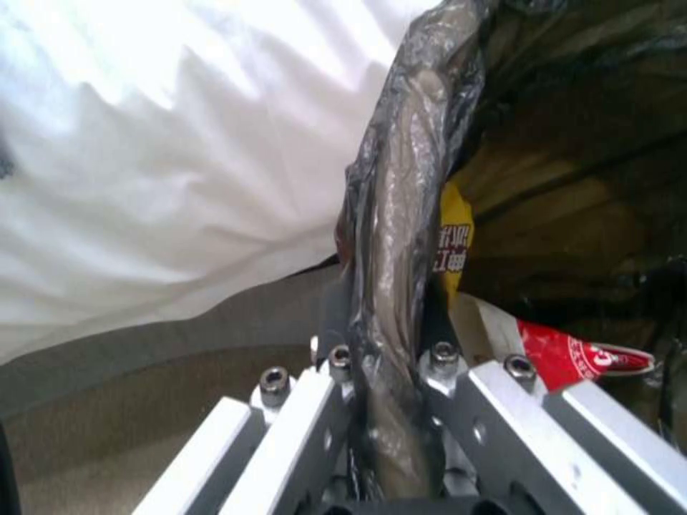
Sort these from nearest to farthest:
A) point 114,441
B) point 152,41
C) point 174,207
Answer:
point 152,41, point 174,207, point 114,441

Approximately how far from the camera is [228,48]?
0.801ft

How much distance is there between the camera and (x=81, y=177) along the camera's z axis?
26.9 cm

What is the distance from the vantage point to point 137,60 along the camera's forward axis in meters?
0.24

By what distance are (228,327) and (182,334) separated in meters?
0.07

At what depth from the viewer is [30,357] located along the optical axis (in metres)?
0.55

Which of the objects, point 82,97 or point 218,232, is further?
point 218,232

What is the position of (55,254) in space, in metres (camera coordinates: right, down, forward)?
(-0.247, -0.003, 0.297)

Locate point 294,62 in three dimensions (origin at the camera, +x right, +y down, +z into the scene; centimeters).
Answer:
(-3.5, -10.8, 25.4)

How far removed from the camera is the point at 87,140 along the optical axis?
0.26 meters

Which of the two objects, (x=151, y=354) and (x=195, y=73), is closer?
(x=195, y=73)

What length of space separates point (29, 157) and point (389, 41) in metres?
0.27

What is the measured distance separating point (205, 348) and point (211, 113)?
1.396ft

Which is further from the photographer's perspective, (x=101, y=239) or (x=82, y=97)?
(x=101, y=239)

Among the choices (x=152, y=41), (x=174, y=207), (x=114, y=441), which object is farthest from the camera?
(x=114, y=441)

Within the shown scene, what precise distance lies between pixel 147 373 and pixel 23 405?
0.20 meters

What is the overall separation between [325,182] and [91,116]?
0.18m

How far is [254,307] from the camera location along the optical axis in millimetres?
553

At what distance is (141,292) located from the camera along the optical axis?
338 millimetres

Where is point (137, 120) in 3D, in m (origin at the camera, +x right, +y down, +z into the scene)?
(-0.150, -0.077, 0.255)

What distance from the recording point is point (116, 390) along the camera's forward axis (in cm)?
60.2

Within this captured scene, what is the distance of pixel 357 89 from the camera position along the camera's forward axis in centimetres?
27.0

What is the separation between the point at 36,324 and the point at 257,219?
231mm
